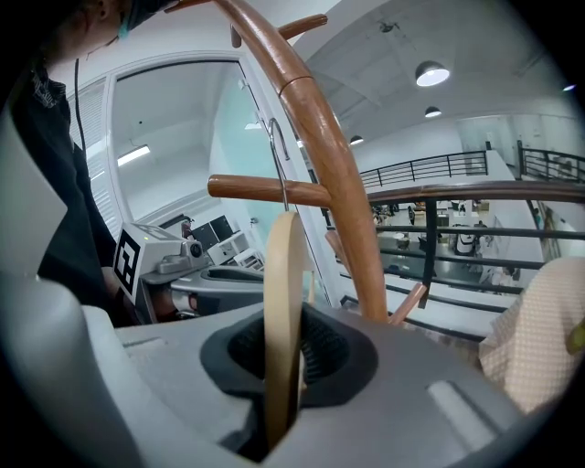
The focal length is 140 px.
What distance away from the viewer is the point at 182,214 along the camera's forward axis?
10.201 feet

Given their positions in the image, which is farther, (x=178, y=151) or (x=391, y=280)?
(x=178, y=151)

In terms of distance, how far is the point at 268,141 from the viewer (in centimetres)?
87.0

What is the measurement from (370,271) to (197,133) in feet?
14.048

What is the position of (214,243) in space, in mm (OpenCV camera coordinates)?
(-1666, 232, 2682)

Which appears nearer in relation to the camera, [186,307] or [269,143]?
[186,307]

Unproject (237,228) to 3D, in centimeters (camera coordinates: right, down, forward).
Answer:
(-131.4, -10.7, 310.1)

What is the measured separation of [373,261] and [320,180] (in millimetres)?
80

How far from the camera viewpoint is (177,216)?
3.024m

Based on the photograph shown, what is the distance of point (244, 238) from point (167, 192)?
2.497 m

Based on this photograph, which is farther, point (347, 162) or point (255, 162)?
point (255, 162)

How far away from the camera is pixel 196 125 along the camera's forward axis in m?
2.320

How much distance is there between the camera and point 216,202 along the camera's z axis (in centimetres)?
354.9

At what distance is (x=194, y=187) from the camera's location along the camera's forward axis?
3174mm

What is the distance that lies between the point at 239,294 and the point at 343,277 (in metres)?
1.487

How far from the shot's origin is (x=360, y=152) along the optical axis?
5.526 m

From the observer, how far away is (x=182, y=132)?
228.8 cm

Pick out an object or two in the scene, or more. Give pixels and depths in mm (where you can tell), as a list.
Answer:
- black railing (458, 192)
- peg (256, 188): 92 mm
- hanger (282, 293)
